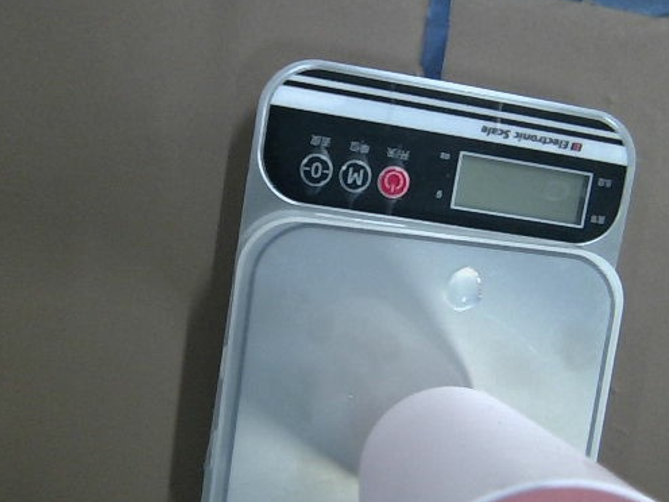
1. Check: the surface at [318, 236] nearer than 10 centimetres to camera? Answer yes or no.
No
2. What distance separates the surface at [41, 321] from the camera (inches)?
9.5 inches
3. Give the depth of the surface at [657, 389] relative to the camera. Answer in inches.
11.1 inches
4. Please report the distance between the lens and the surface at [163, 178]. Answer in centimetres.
24.2 centimetres
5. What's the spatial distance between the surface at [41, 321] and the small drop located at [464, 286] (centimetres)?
16.2 centimetres
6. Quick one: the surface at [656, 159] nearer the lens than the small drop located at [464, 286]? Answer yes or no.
No
